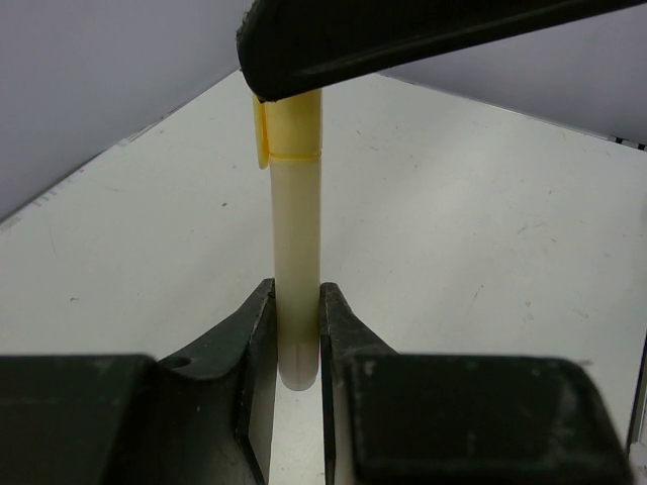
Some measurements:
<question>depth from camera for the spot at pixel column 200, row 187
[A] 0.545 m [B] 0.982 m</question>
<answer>A</answer>
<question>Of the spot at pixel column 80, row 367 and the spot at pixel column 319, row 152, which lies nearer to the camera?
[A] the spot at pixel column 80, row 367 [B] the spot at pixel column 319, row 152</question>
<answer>A</answer>
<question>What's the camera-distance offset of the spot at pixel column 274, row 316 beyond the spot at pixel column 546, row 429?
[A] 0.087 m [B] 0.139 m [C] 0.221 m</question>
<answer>A</answer>
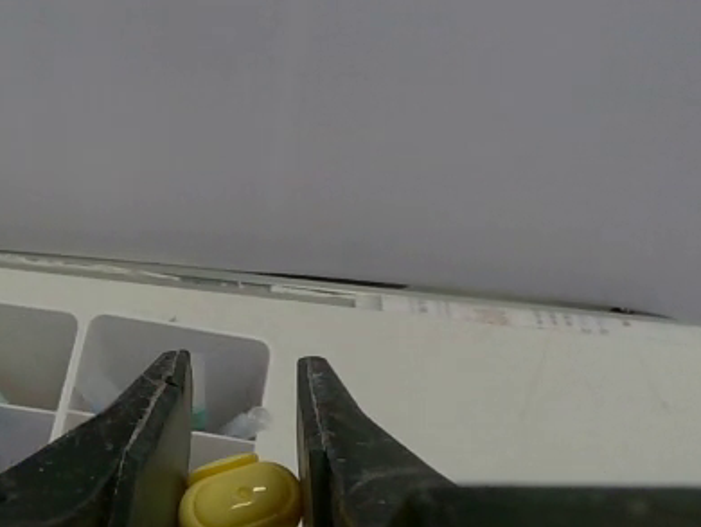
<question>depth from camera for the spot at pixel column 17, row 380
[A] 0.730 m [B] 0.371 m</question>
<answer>B</answer>
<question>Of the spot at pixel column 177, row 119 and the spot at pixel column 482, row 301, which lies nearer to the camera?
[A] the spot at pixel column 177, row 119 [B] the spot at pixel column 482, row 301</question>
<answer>A</answer>
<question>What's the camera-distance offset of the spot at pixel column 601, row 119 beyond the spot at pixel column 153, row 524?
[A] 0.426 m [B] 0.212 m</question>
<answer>A</answer>
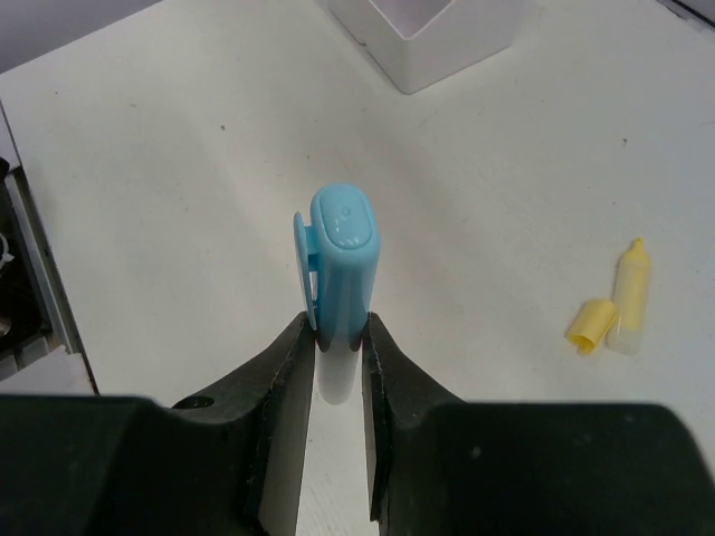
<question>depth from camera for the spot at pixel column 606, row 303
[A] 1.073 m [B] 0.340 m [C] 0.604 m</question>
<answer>B</answer>
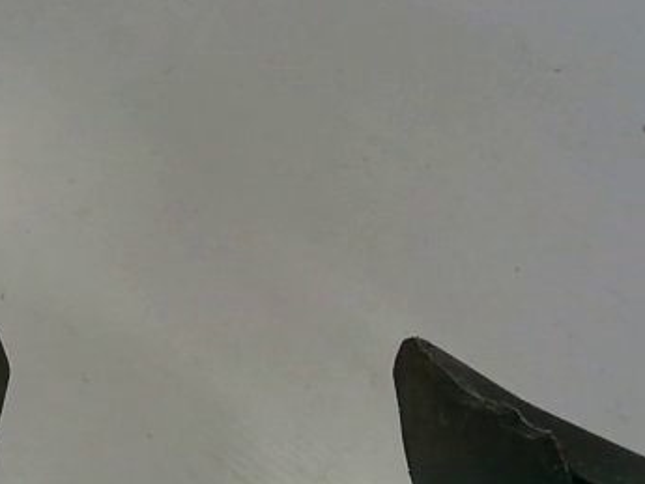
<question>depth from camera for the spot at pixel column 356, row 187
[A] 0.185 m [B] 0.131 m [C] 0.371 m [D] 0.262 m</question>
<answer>C</answer>
